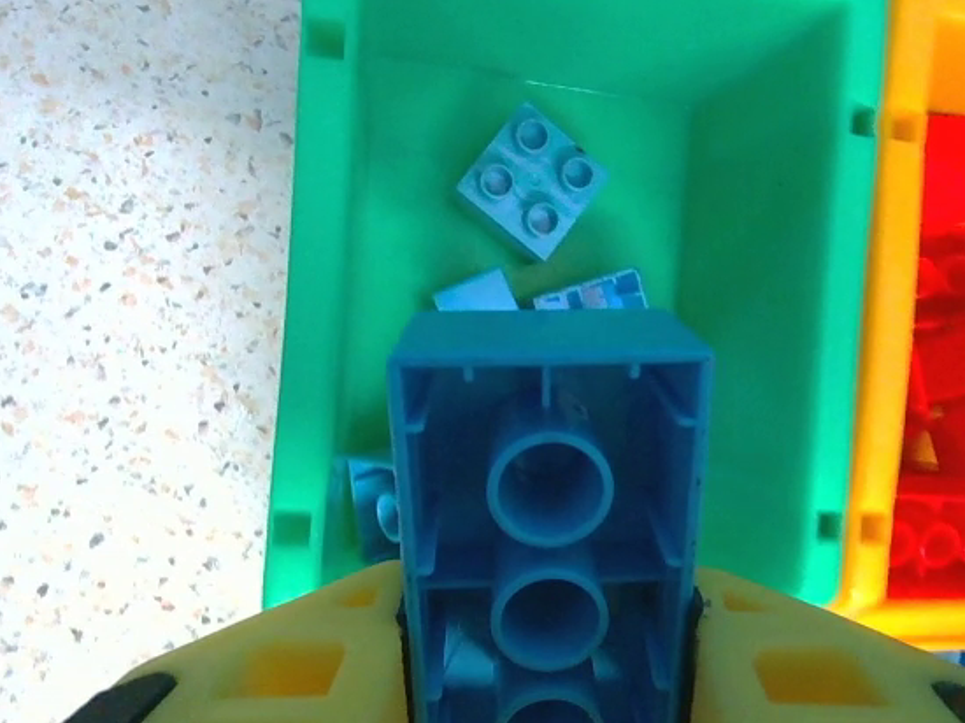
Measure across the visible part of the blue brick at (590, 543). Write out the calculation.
Physical size ≈ 3.1 cm
Opposite edges: (402, 543), (693, 543)
Size in the image = 693 − 402 = 291 px
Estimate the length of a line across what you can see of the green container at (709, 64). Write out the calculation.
Physical size ≈ 11.6 cm
Opposite edges: (291, 255), (862, 293)
Size in the image = √((862 − 291)² + (293 − 255)²) = 572 px
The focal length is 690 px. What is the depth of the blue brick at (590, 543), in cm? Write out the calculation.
Depth = focal length × physical size ÷ size in the image = 690 × 3.1 ÷ 291 = 7.4 cm
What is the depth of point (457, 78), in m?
0.199
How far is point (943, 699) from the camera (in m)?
0.058
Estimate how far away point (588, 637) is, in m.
0.080
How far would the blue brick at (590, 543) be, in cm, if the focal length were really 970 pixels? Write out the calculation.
Depth = focal length × physical size ÷ size in the image = 970 × 3.1 ÷ 291 = 10.3 cm
